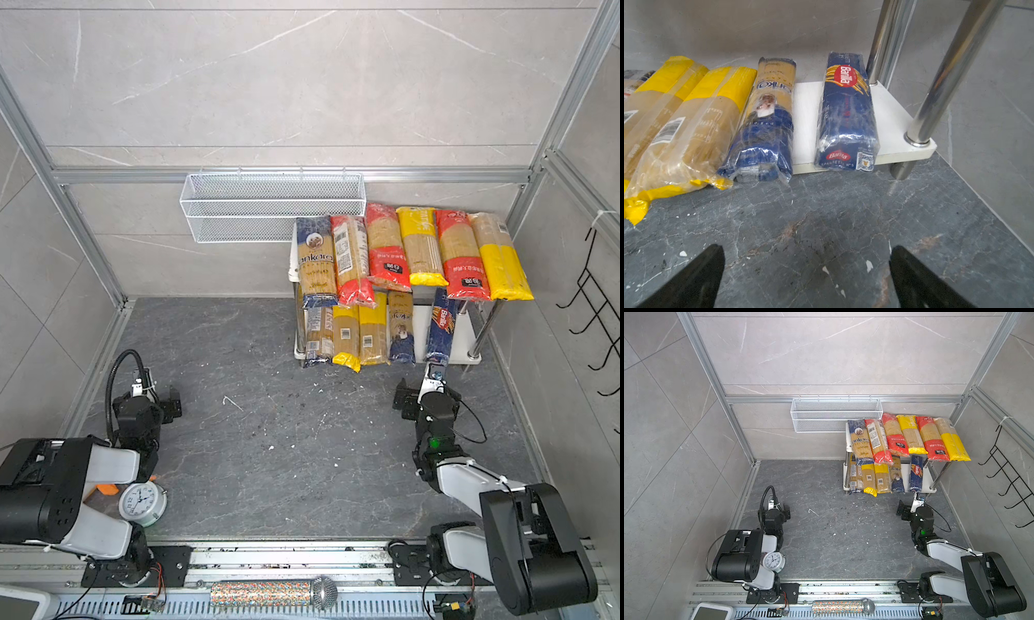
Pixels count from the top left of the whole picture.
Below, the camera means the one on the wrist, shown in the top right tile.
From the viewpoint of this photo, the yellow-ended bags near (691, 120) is 17 centimetres away.
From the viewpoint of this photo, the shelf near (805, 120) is 25 centimetres away.
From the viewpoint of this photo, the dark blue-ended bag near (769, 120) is 18 centimetres away.
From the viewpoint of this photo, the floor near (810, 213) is 23 centimetres away.
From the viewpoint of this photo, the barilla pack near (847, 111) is 19 centimetres away.
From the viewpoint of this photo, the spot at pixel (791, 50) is 41 centimetres away.
